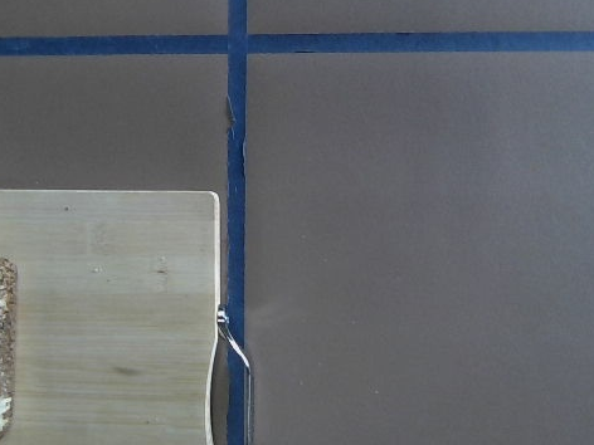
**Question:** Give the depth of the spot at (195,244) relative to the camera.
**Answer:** 12.3 inches

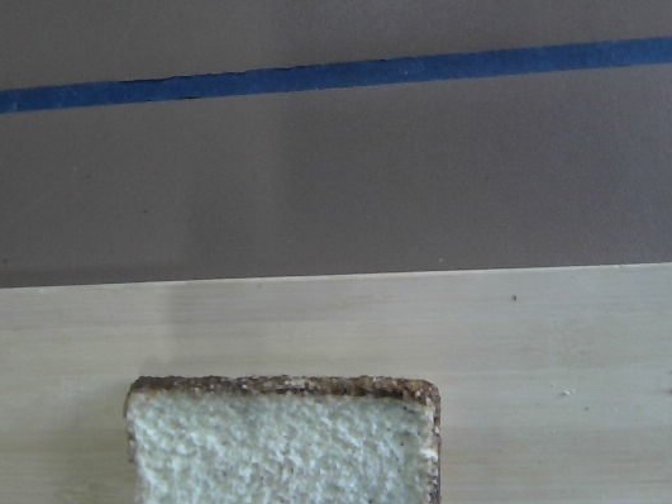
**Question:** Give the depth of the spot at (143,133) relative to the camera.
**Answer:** 9.5 inches

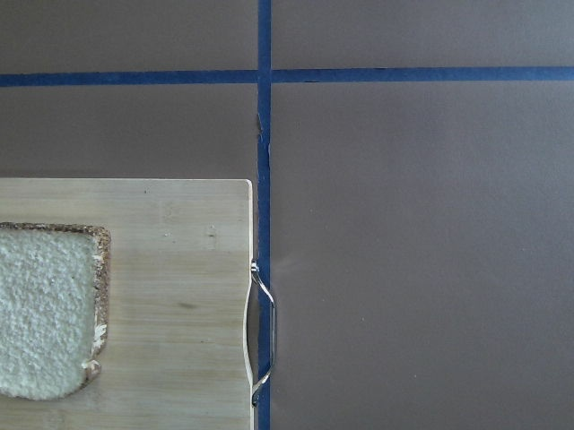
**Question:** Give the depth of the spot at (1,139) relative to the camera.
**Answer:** 13.3 inches

